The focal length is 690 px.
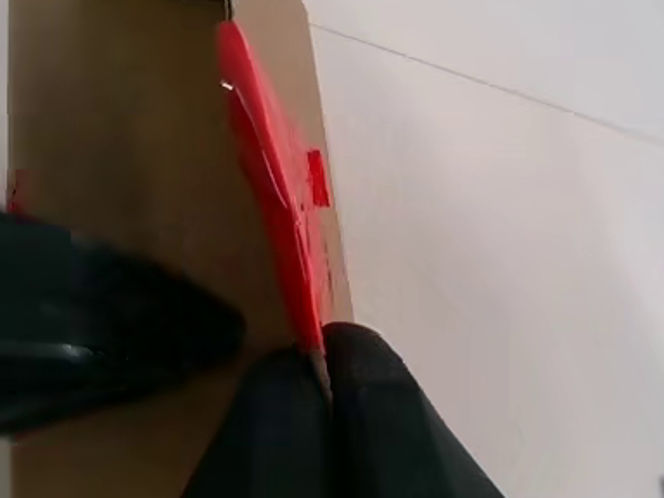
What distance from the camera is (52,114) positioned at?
12.5cm

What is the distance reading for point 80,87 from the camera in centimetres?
12.9

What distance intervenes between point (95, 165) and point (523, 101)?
0.775ft

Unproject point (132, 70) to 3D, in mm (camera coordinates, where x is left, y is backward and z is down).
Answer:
(39, -133, -35)

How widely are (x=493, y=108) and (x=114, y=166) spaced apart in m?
0.218

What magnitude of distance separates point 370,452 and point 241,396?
15mm

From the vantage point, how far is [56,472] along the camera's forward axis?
0.090 m

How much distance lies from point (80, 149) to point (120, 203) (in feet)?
0.051

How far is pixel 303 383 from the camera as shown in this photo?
7.4 centimetres

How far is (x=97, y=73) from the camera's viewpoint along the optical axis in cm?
13.1

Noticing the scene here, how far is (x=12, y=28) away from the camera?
13.0 cm

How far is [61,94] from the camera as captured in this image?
127mm

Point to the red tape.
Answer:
[274, 213]

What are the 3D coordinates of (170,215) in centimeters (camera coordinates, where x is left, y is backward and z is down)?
(2.7, -11.3, -0.6)

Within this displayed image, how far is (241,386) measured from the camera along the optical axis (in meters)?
0.074
